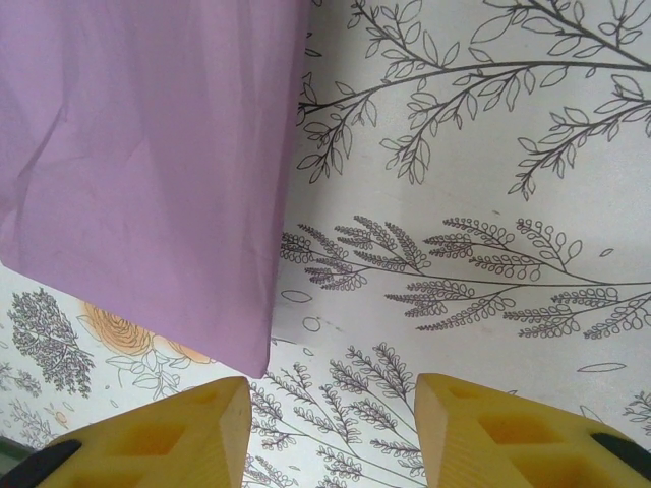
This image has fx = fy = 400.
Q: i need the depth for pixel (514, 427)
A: About 7.1 cm.
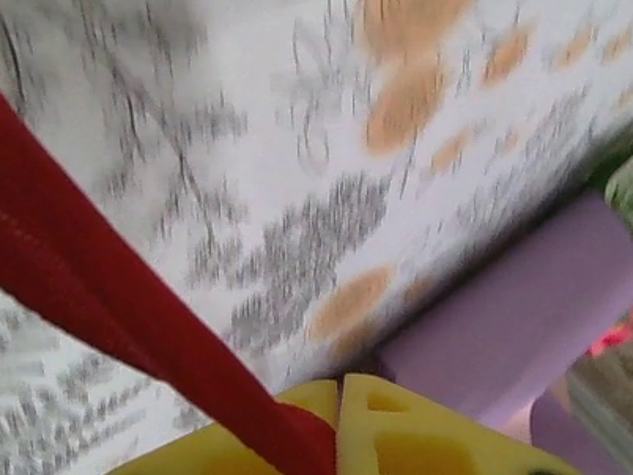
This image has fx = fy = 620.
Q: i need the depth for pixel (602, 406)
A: About 87.0 cm.
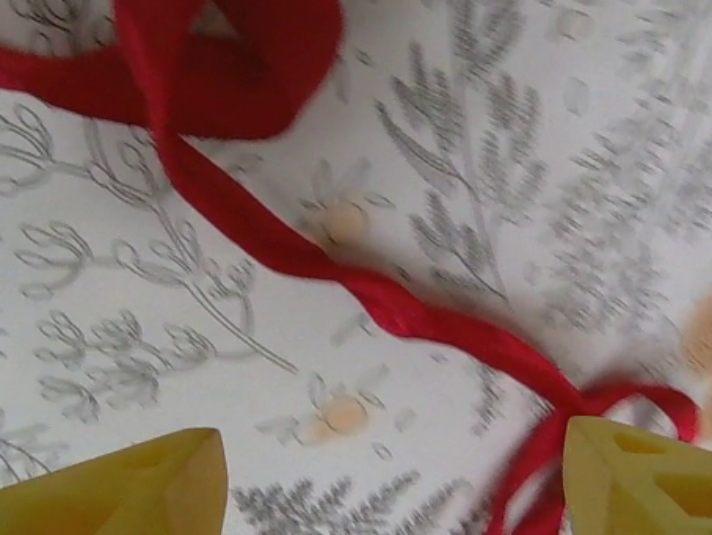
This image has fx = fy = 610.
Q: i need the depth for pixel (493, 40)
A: About 12.7 cm.
